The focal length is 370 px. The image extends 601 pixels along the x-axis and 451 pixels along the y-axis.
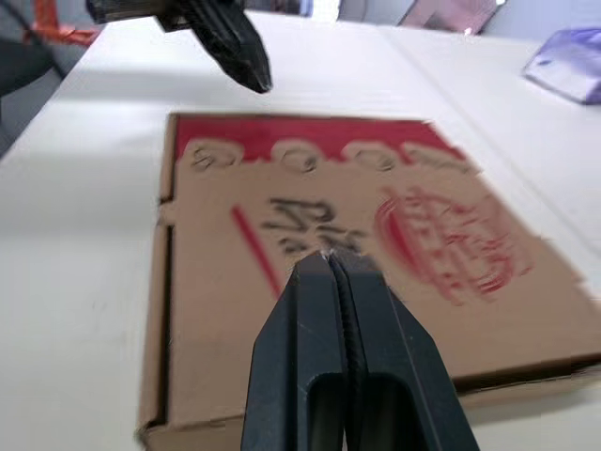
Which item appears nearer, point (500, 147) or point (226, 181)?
point (226, 181)

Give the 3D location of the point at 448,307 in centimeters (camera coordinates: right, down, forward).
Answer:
(6.1, 3.3, 15.1)

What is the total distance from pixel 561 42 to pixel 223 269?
1.823 ft

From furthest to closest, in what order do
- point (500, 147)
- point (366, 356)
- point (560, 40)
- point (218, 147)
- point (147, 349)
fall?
point (560, 40), point (500, 147), point (218, 147), point (147, 349), point (366, 356)

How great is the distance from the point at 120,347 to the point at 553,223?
301mm

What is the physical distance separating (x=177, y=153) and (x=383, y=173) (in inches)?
4.67

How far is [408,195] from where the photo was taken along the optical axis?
0.203m

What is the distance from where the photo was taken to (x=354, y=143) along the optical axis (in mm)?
233

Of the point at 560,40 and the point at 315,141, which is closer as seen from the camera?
the point at 315,141

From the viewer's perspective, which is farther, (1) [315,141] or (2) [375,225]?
(1) [315,141]

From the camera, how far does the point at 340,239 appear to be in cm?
17.0

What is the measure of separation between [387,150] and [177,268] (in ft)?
0.492

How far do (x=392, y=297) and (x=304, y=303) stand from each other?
17 millimetres

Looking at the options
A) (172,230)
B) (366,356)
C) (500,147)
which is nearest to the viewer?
(366,356)

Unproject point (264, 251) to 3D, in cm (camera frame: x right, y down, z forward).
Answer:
(-1.6, 1.0, 15.9)

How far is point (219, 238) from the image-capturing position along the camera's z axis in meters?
0.162

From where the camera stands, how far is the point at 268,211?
0.177 m

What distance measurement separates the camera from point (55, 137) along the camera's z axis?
27.2 centimetres

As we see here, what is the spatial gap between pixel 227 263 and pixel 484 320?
108 mm

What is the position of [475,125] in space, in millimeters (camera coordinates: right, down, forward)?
(184, -108, 382)

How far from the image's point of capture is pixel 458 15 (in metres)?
0.845

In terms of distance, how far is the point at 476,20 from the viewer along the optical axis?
31.65 inches

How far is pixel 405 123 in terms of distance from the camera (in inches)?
10.38
